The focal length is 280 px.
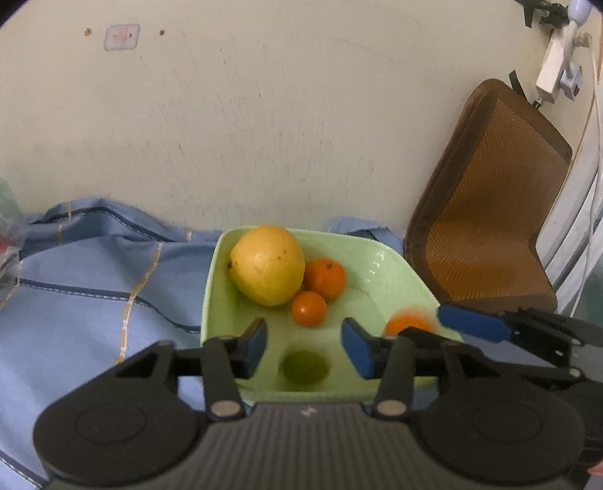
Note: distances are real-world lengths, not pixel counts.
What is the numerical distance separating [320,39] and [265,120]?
3.69 inches

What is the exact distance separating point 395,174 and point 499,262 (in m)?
0.252

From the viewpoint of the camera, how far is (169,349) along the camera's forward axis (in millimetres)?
87

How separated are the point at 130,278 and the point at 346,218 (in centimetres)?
23.7

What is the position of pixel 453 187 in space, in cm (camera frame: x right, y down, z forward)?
(17.9, -8.8, 30.6)

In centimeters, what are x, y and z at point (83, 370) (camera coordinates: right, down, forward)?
(-15.6, 7.7, 13.6)

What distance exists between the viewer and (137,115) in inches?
7.71

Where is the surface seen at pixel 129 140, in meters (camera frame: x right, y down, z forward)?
(-0.168, -0.111, 0.208)

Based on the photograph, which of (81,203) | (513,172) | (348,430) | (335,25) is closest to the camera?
(348,430)

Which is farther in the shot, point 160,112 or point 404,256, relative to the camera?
point 404,256

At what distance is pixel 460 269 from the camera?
35.4cm

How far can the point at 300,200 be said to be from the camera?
0.985 feet

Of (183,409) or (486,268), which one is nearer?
(183,409)

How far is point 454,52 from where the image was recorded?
8.52 inches

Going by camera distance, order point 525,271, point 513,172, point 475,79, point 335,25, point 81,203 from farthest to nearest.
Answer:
point 525,271 > point 513,172 > point 475,79 > point 81,203 > point 335,25

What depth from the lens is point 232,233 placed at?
0.239 metres

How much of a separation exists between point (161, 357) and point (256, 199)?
0.744 ft

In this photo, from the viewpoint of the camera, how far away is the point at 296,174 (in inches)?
11.01

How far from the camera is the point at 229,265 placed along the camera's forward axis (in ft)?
0.713

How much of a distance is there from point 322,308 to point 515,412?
7.23 inches

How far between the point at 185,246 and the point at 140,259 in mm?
49

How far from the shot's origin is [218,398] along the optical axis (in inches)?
2.47
